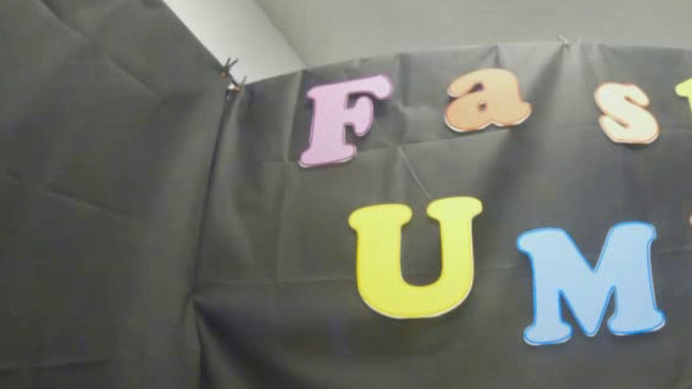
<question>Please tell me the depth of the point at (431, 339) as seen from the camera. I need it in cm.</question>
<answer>86.2 centimeters, roughly.</answer>
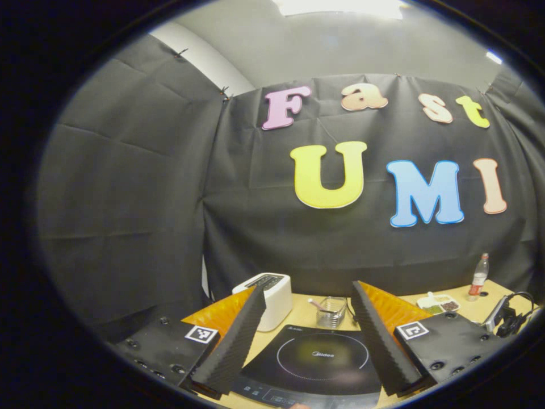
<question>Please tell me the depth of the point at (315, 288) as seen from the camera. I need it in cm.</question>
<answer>71.2 centimeters, roughly.</answer>
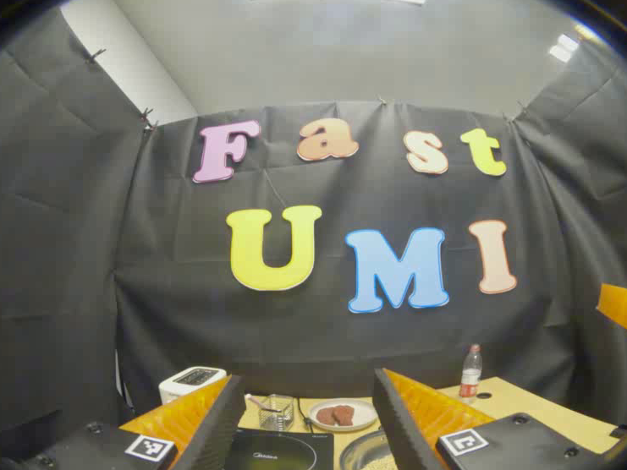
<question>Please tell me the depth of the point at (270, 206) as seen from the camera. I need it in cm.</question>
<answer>102.6 centimeters, roughly.</answer>
